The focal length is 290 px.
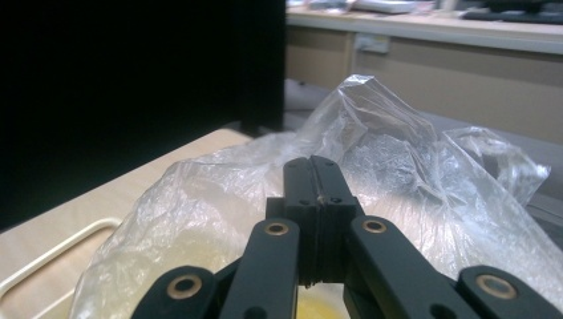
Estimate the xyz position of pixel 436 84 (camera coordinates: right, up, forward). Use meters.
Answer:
(0.764, 0.369, 1.413)

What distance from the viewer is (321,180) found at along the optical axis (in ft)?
0.298

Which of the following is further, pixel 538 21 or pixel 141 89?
pixel 538 21

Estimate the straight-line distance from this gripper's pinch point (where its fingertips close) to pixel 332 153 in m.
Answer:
0.073

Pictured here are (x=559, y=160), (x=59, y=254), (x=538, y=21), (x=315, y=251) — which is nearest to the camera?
(x=315, y=251)

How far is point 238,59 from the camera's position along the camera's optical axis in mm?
1164

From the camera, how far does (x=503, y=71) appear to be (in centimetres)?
122.4

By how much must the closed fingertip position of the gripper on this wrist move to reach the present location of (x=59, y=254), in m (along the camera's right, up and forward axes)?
(-0.306, -0.121, 0.271)

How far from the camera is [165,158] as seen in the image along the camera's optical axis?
22.82 inches

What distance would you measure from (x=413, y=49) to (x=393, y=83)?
192 millimetres

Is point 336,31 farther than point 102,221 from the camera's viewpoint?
Yes

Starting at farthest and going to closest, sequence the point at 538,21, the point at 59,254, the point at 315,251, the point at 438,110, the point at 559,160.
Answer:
1. the point at 559,160
2. the point at 438,110
3. the point at 538,21
4. the point at 59,254
5. the point at 315,251

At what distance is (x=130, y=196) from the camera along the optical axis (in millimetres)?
486

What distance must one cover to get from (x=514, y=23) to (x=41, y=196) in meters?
1.793

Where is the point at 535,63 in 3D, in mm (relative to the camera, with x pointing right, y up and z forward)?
(1023, 386, 1152)

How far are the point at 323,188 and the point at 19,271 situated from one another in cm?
45.2

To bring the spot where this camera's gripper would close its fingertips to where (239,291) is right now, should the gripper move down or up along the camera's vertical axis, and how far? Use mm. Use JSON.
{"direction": "down", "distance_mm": 17}

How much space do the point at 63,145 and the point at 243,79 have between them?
689mm

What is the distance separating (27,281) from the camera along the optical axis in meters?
0.354

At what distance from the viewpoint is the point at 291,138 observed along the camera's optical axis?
0.190 meters

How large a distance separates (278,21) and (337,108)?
119.6 centimetres

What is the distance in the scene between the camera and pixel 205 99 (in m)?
1.106

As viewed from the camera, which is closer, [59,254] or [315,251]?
[315,251]

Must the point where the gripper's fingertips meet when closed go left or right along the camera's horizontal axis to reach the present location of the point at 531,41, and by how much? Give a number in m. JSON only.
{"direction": "right", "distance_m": 0.945}

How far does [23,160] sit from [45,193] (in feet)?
0.347

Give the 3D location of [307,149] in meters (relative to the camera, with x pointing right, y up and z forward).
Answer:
(0.017, 0.006, 0.184)

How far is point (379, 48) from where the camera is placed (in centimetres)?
149.3
